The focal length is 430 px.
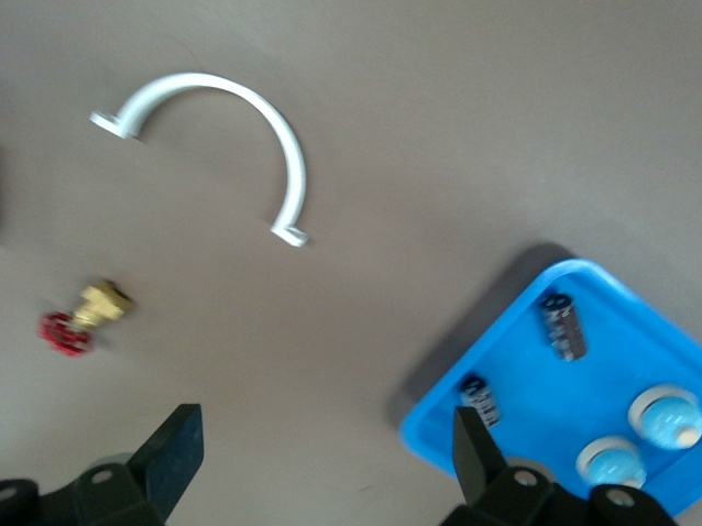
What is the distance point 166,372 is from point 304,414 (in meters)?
0.156

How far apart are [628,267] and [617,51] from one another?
19.5cm

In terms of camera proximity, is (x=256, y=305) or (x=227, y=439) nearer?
(x=256, y=305)

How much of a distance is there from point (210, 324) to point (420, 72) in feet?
1.019

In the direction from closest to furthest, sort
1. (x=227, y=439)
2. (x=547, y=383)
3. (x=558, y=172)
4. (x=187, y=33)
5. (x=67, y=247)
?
(x=187, y=33) < (x=558, y=172) < (x=67, y=247) < (x=547, y=383) < (x=227, y=439)

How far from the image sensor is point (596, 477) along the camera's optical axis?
451 millimetres

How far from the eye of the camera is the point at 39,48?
1.163 feet

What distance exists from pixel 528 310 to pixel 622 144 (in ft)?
0.561

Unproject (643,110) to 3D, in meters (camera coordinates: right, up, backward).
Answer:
(0.249, 0.130, -0.359)

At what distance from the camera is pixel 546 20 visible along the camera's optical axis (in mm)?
339

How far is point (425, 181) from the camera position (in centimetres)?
38.4

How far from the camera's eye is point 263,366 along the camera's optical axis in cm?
45.3

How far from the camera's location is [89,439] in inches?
19.33

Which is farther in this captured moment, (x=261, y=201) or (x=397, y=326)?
(x=397, y=326)

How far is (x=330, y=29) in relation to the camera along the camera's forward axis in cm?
34.4

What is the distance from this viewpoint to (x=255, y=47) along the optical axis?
35.0cm

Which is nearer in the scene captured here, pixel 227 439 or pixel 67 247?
pixel 67 247

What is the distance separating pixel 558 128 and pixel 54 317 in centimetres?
50.3

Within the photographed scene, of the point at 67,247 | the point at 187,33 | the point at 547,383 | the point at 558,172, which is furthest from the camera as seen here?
the point at 547,383

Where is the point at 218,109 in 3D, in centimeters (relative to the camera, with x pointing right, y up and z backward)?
(-11.4, 13.2, -36.7)

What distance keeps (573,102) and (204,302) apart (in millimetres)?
385

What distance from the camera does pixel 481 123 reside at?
0.366 metres

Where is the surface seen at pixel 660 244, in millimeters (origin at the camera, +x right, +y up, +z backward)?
(293, 17, -398)
